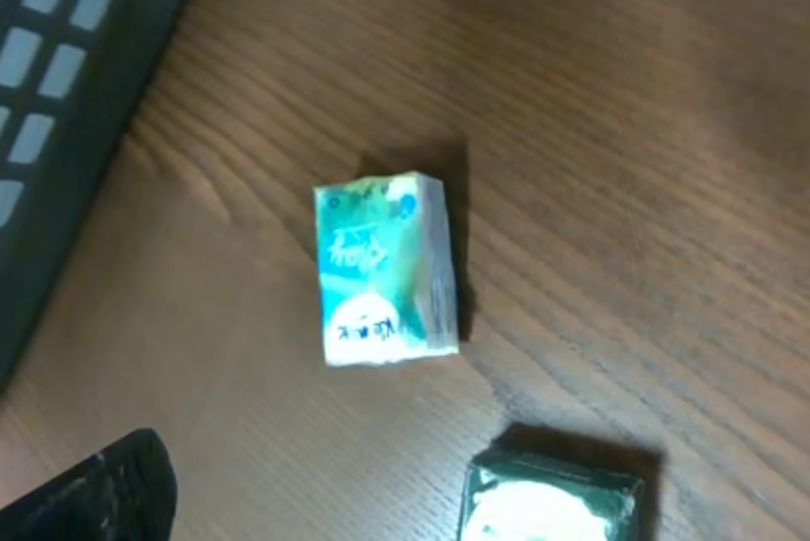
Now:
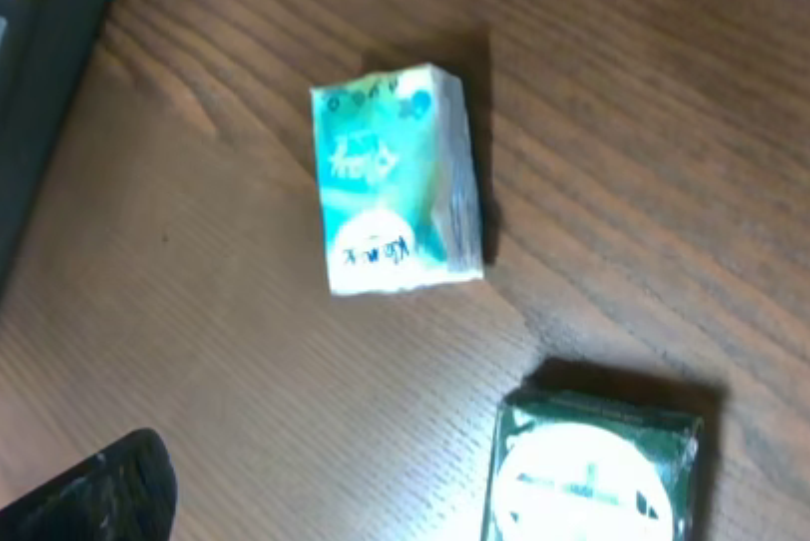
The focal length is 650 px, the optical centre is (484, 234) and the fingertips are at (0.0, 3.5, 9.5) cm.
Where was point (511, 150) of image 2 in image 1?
[484, 243]
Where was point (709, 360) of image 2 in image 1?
[648, 428]
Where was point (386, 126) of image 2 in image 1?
[377, 223]
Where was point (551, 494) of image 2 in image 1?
out of view
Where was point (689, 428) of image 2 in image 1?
[628, 487]
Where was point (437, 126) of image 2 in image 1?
[421, 225]
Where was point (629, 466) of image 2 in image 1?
[578, 520]
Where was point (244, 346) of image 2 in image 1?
[246, 410]
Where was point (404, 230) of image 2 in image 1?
[391, 312]
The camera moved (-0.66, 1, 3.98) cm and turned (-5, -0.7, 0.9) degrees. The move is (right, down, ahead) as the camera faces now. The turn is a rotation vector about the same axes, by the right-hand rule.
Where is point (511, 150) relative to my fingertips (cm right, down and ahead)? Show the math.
In image 1: (484, 243)
Lens distortion: small
Corrected for the turn = (484, 243) rotated by (5, 0.7, -0.9) degrees = (492, 186)
Disparity in y = 186 − 150 = 36 px
Pixels from centre = 186 − 234 = -48 px
Depth = (focal length × move down − pixels from centre × move ahead) ÷ disparity = (650 × 1 − (-48) × 3.98) ÷ 36 = (650 − (-191.04)) ÷ 36 = 841.04 ÷ 36 = 23.4 cm
Right of the camera = (x − centre x) × depth ÷ focal length = (511 − 484) × 23.4 ÷ 650 = 1.0 cm
Down from the camera = (y − centre y) × depth ÷ focal length = (150 − 234) × 23.4 ÷ 650 = -3.0 cm
From the fingertips = (right, down, depth) − fingertips = (1.0, -3.0, 23.4) − (0.0, 3.5, 9.5) = (1.0, -6.5, 13.9) cm
Between the fingers? no
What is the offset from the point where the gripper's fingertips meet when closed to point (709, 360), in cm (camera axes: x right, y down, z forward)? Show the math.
In image 1: (648, 428)
Lens distortion: small
Corrected for the turn = (648, 428) rotated by (5, 0.7, -0.9) degrees = (655, 366)
Disparity in x = 655 − 709 = -54 px
Pixels from centre = 655 − 484 = 171 px
Depth = (focal length × move right − pixels from centre × move ahead) ÷ disparity = (650 × (-0.66) − 171 × 3.98) ÷ (-54) = (-429 − 680.58) ÷ (-54) = -1109.58 ÷ (-54) = 20.5 cm
Right of the camera = (x − centre x) × depth ÷ focal length = (709 − 484) × 20.5 ÷ 650 = 7.1 cm
Down from the camera = (y − centre y) × depth ÷ focal length = (360 − 234) × 20.5 ÷ 650 = 4.0 cm
From the fingertips = (right, down, depth) − fingertips = (7.1, 4.0, 20.5) − (0.0, 3.5, 9.5) = (7.1, 0.5, 11.0) cm
Between the fingers? no
